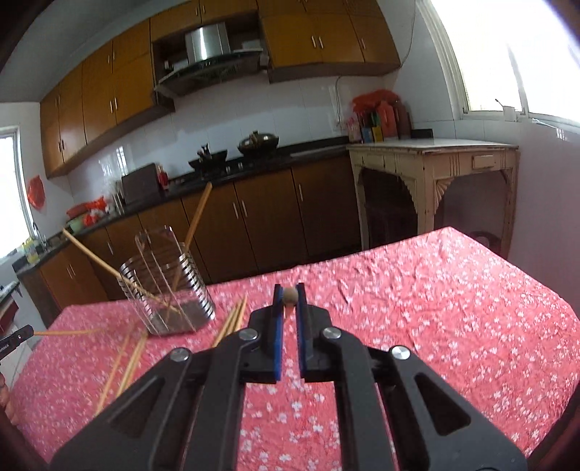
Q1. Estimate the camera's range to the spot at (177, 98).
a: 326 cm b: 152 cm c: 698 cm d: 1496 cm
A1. b

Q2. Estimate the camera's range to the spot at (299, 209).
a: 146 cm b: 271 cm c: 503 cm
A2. a

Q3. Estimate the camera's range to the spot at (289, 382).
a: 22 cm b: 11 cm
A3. a

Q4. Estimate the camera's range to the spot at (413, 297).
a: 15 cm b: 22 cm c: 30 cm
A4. c

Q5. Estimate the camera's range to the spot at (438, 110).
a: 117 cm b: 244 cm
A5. a

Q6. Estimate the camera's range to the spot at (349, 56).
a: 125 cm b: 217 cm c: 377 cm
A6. a

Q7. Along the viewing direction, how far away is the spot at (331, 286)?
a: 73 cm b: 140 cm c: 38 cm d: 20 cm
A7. c

